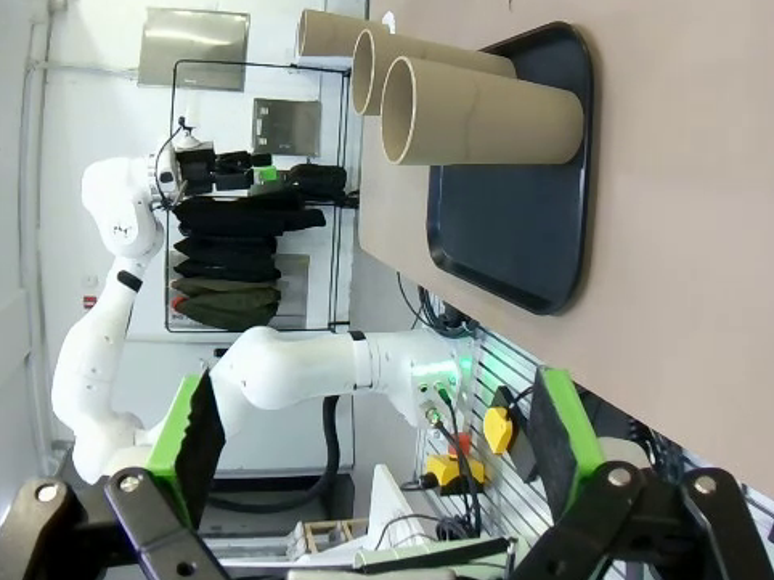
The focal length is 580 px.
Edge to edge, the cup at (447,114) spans 7.1 cm.
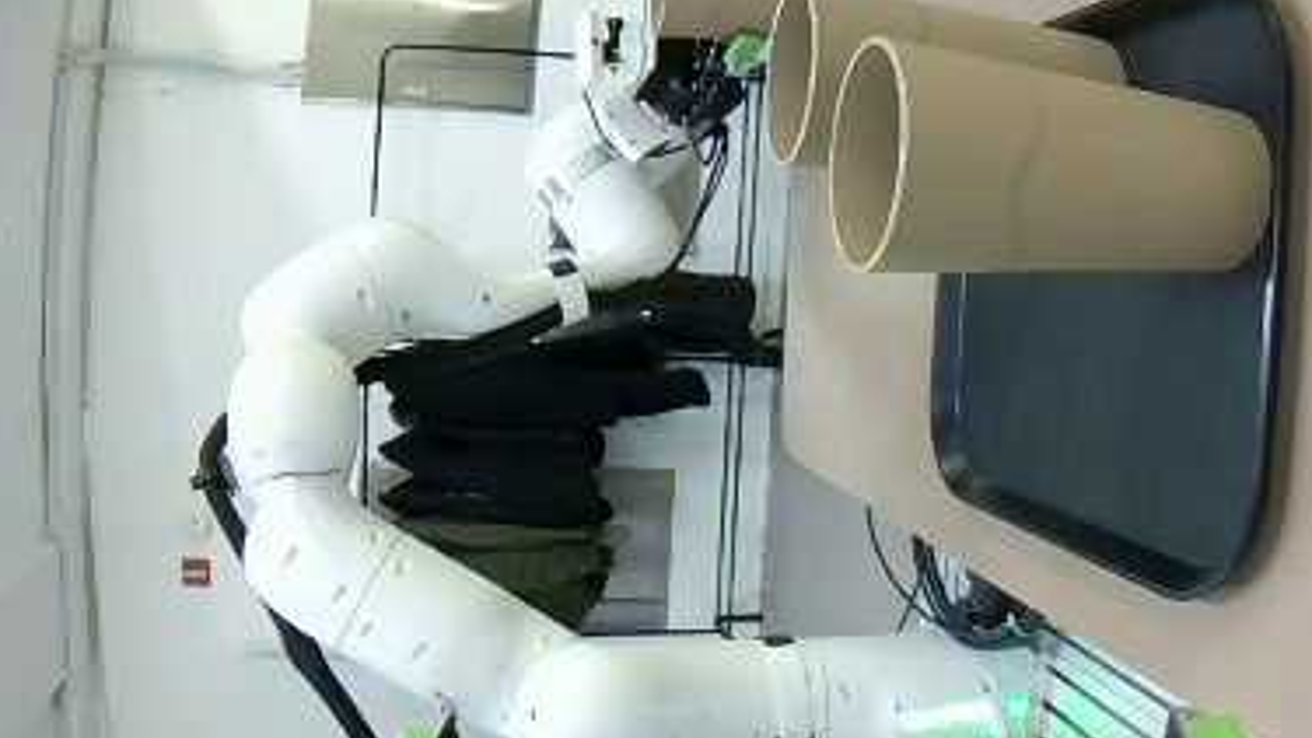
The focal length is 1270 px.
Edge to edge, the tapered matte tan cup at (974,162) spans 7.0 cm.
